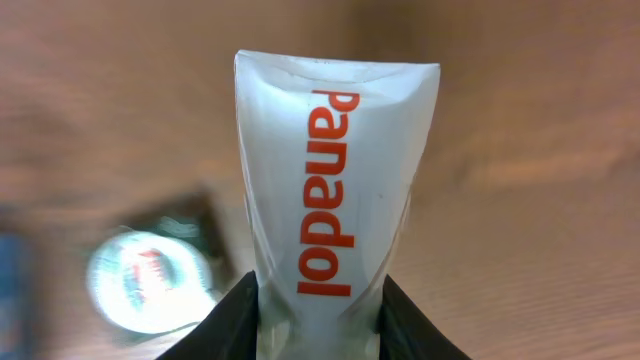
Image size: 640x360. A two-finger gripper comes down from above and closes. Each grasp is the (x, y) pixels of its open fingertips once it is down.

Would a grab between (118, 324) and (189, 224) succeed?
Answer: No

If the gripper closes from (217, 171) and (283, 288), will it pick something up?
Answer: No

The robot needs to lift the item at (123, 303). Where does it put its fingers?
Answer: [[143, 208], [204, 326]]

